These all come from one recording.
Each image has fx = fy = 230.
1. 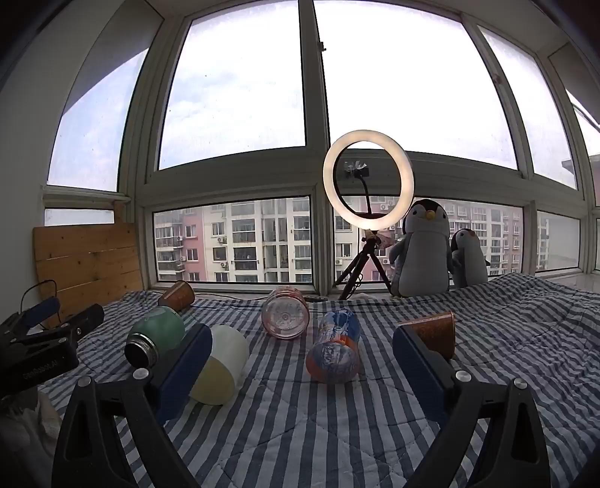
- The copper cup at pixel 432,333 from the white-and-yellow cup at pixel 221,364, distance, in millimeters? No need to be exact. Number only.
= 268
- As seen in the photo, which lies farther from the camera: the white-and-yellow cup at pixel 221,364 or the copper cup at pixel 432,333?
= copper cup
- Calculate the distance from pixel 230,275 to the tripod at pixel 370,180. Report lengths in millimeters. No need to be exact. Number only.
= 559
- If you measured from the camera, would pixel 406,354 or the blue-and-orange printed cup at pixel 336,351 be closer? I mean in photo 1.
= pixel 406,354
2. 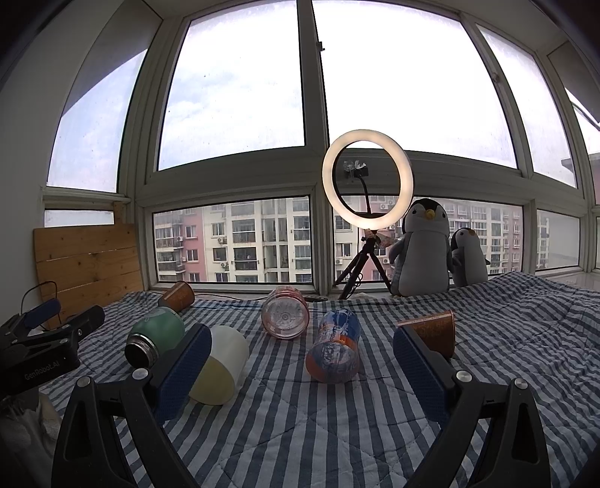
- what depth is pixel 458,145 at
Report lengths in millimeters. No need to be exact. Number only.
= 631
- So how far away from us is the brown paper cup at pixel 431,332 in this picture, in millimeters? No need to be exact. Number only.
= 269
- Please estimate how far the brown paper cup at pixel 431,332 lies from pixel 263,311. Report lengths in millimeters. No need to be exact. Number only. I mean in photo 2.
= 271
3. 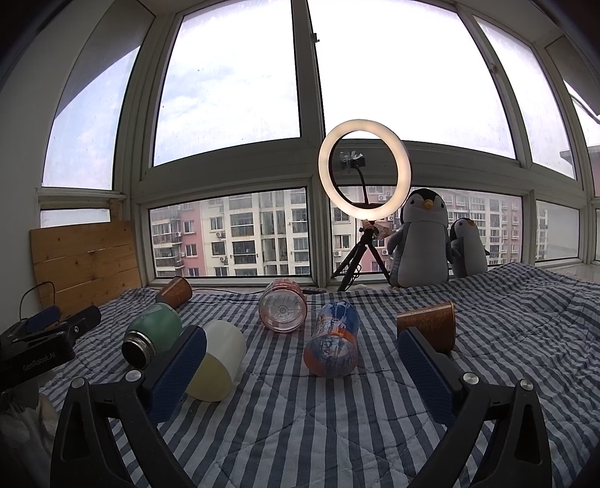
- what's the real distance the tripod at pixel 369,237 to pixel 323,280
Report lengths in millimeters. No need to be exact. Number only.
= 199
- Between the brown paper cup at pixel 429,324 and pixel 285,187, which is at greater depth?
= pixel 285,187
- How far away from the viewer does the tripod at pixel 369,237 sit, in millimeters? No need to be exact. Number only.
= 589
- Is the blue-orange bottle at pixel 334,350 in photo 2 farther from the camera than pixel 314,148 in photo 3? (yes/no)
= no
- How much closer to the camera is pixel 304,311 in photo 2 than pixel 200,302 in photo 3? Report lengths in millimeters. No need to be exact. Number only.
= 163
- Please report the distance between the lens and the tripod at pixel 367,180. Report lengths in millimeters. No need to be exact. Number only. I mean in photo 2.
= 612
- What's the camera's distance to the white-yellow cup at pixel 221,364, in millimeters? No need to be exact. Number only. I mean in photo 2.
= 212
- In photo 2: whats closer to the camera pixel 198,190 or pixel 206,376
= pixel 206,376
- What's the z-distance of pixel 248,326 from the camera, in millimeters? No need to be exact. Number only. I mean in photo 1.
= 449
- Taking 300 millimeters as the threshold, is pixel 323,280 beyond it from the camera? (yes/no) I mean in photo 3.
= yes
